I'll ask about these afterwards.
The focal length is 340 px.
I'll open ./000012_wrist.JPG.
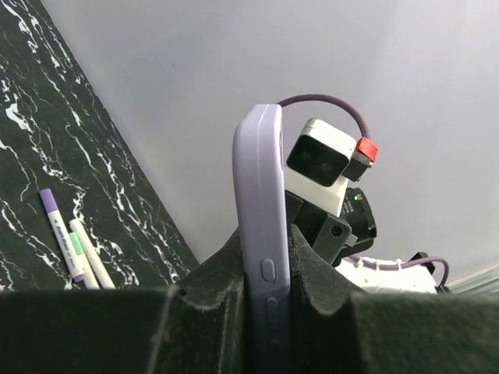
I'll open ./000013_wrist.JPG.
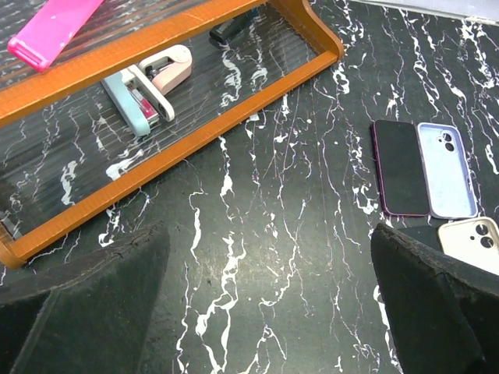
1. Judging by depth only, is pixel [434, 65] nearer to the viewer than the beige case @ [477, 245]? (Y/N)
N
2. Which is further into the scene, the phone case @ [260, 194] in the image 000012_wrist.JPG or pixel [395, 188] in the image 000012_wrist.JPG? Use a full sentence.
Of the phone case @ [260, 194] in the image 000012_wrist.JPG and pixel [395, 188] in the image 000012_wrist.JPG, the more remote from the camera is pixel [395, 188] in the image 000012_wrist.JPG.
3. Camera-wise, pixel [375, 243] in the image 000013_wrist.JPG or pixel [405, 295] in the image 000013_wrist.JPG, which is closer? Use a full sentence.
Comparing how far pixel [375, 243] in the image 000013_wrist.JPG and pixel [405, 295] in the image 000013_wrist.JPG are from the camera, the nearer is pixel [405, 295] in the image 000013_wrist.JPG.
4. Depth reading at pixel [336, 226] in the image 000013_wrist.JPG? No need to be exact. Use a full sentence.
Relative to the camera, pixel [336, 226] in the image 000013_wrist.JPG sits at a depth of 42 cm.
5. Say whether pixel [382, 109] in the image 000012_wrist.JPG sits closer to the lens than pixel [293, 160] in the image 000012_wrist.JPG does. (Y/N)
N
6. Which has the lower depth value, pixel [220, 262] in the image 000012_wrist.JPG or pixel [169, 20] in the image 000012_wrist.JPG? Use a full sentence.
Between pixel [220, 262] in the image 000012_wrist.JPG and pixel [169, 20] in the image 000012_wrist.JPG, the one more in the foreground is pixel [220, 262] in the image 000012_wrist.JPG.
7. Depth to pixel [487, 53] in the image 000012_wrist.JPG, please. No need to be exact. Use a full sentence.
In camera coordinates, pixel [487, 53] in the image 000012_wrist.JPG has a depth of 62 cm.
